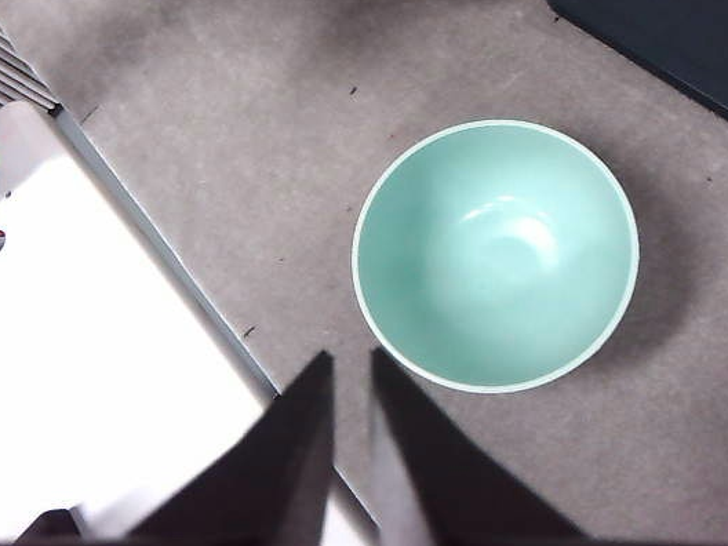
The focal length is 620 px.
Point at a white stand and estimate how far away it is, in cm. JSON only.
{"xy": [77, 348], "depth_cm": 39.9}
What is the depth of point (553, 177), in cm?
28.7
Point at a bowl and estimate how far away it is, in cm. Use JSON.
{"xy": [497, 255], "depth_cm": 31.7}
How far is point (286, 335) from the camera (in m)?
0.348
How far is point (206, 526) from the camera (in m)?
0.068
